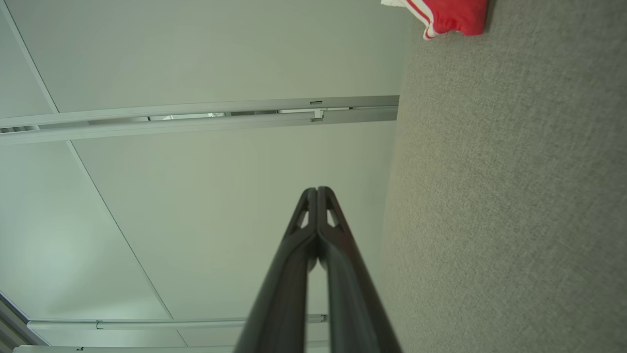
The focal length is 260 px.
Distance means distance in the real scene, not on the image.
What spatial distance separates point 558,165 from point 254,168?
0.490 m

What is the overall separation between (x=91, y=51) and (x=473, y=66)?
2.047ft

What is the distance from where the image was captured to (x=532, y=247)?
13.6 centimetres

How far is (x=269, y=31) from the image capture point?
1.570ft

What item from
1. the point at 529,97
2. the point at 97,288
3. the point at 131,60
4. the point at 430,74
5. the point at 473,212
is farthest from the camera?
the point at 97,288

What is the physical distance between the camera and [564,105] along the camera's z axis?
4.44 inches

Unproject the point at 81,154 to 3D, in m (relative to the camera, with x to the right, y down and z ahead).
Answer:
(-0.549, -0.051, 0.572)

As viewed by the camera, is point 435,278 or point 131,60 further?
point 131,60

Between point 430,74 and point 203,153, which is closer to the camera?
point 430,74

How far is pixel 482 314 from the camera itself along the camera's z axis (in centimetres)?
17.8

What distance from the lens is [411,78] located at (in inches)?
10.06

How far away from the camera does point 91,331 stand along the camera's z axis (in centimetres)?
82.3

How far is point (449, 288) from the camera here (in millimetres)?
215

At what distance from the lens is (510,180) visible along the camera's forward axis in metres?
0.146

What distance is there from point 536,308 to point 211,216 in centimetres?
58.3

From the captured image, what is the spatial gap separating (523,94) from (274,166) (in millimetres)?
466

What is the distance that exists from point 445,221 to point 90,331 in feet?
3.866

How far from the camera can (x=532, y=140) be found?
0.130m

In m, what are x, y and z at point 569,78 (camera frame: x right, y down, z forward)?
(0.114, -0.044, 0.109)

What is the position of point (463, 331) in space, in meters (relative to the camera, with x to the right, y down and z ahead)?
(0.119, 0.124, 0.201)

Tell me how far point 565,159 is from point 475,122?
6.1cm

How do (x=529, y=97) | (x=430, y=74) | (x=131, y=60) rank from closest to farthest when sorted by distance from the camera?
(x=529, y=97)
(x=430, y=74)
(x=131, y=60)

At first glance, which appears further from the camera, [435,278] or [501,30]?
[435,278]
